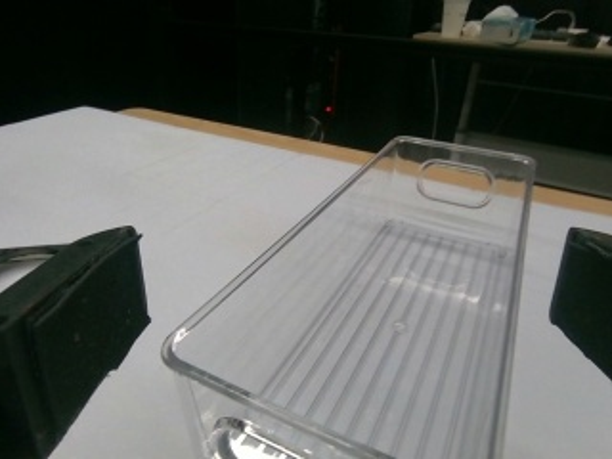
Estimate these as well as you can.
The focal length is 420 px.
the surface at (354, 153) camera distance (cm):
54
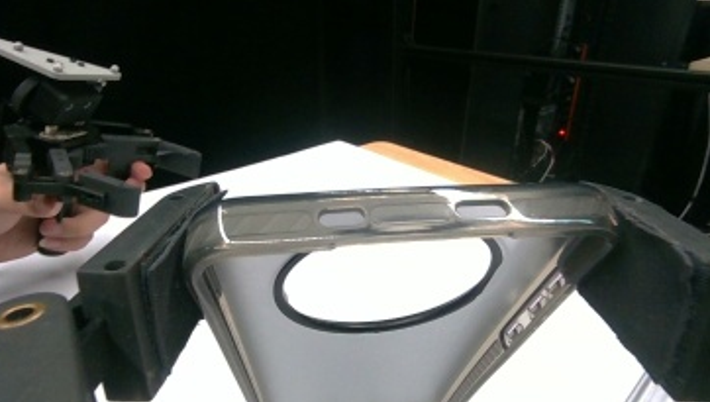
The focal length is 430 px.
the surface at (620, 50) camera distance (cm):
143
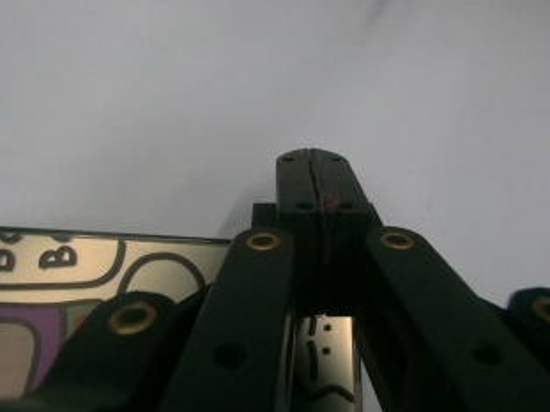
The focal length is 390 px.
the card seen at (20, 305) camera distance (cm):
9
